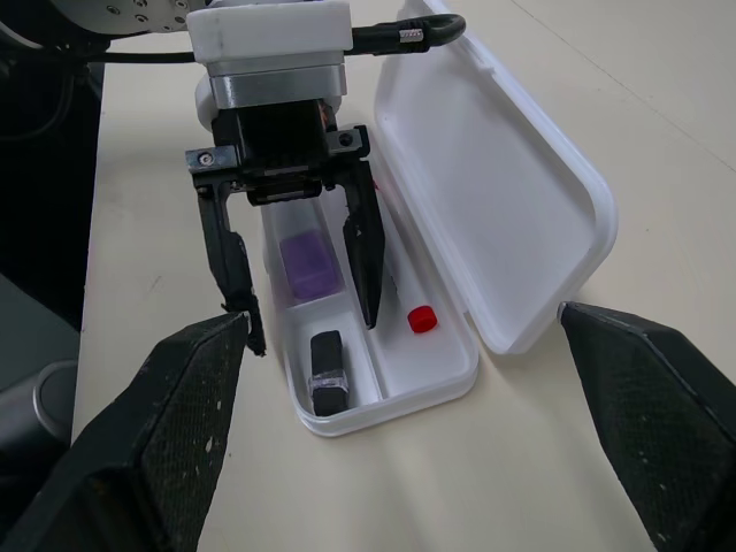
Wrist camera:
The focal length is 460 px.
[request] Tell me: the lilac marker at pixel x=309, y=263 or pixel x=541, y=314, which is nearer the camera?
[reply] pixel x=541, y=314
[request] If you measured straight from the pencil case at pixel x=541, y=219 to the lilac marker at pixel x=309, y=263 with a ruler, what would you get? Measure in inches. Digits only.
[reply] 4.8
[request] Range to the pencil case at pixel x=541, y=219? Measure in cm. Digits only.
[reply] 17.7
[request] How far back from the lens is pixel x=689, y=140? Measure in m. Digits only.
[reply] 0.300
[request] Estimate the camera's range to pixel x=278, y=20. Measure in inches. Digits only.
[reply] 5.3
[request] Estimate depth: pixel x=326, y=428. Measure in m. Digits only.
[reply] 0.204
